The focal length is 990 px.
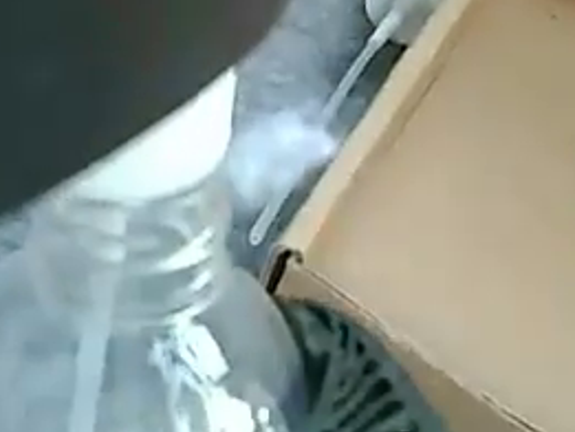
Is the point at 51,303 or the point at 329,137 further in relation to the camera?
the point at 329,137

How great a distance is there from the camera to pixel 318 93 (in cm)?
29.4

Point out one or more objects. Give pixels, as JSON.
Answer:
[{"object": "clear bottle", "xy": [87, 329]}]

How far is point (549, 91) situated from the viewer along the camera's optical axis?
30.2cm

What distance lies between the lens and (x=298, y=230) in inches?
9.09

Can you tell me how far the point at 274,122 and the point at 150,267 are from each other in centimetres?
19.6

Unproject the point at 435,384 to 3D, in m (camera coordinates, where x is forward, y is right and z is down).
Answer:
(0.224, 0.031, 0.036)

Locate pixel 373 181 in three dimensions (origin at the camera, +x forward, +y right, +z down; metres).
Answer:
(0.282, 0.024, -0.010)

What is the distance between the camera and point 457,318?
0.266 metres

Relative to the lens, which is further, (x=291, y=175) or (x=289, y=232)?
(x=291, y=175)

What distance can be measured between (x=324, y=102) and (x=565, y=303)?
84mm

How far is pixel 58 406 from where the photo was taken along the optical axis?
99mm

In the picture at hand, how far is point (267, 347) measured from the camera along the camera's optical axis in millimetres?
107

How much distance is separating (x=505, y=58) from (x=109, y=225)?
0.237 meters

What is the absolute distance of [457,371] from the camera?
259 millimetres

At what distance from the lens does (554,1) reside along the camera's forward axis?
0.317 metres

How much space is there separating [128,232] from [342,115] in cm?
20.6
